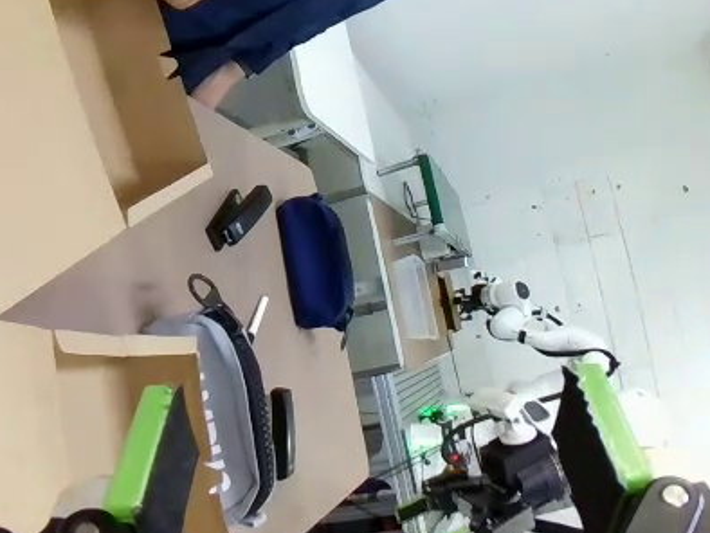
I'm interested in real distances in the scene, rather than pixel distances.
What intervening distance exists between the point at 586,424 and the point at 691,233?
3.896 meters

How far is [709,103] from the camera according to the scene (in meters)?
3.584

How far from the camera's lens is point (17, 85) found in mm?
381

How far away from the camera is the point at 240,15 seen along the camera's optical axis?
70.1cm

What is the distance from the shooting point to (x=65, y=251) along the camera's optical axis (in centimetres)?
40.3

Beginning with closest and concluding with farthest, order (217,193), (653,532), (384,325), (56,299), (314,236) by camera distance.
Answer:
(653,532) → (56,299) → (217,193) → (314,236) → (384,325)

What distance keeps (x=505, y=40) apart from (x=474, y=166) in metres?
0.833

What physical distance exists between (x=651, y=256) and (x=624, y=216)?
0.943 feet

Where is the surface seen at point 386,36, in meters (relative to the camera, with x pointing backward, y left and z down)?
(-3.440, -0.177, -1.260)

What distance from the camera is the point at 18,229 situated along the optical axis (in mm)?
364

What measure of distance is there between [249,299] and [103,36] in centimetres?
40.5

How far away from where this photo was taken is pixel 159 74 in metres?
0.584

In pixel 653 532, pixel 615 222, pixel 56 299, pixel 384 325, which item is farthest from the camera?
pixel 615 222

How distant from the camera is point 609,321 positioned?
3.578 metres

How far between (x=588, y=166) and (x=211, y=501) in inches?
144.69

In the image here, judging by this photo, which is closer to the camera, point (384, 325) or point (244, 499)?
point (244, 499)

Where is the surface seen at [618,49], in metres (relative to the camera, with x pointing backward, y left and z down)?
(-3.663, -1.643, -1.321)

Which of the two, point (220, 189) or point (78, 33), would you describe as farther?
point (220, 189)

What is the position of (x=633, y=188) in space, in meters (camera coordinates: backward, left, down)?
(-3.657, -1.670, -0.451)

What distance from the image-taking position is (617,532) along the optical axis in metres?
0.100

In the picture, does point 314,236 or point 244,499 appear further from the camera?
point 314,236

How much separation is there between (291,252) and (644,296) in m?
3.074

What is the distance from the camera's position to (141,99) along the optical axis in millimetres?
590
